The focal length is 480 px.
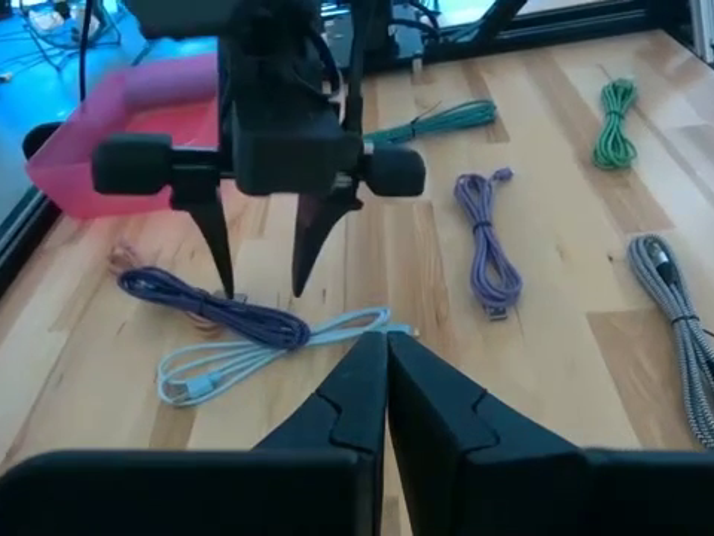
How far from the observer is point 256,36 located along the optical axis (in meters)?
0.253

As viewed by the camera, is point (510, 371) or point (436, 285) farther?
point (436, 285)

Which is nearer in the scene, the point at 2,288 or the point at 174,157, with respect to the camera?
the point at 174,157

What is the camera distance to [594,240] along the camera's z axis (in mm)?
374

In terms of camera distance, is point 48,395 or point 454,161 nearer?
point 48,395

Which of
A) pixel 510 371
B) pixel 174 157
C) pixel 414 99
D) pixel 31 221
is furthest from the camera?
pixel 414 99

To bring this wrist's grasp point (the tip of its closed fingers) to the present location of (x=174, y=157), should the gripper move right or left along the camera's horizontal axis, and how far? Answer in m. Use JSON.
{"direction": "left", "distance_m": 0.111}

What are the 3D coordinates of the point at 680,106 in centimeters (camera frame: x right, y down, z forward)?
(32.2, -16.1, 48.7)

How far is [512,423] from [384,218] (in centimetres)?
37.5

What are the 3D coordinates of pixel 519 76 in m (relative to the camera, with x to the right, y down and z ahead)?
(0.196, -0.231, 0.587)

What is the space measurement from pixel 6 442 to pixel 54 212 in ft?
0.945

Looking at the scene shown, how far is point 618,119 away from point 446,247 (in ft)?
0.751

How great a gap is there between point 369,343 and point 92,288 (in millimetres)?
411

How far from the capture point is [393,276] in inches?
15.04

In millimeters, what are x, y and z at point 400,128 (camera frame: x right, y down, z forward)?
(46, -148, 514)

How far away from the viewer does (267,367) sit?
13.26 inches

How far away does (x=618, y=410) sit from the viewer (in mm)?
278

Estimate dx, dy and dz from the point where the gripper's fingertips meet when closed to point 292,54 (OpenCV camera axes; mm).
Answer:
(-42, -136, 152)

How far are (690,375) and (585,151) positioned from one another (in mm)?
252

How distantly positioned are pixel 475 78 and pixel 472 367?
1.388ft

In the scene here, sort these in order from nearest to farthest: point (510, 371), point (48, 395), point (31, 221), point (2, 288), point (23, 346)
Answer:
point (510, 371)
point (48, 395)
point (23, 346)
point (2, 288)
point (31, 221)

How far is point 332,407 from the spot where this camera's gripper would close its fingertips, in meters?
0.041

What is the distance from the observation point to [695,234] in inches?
14.29

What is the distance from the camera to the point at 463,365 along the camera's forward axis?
12.38 inches

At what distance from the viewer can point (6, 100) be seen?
3.373 metres

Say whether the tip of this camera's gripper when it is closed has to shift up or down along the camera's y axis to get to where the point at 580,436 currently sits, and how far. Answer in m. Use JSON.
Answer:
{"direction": "down", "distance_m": 0.074}

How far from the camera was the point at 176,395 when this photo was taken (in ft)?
1.082
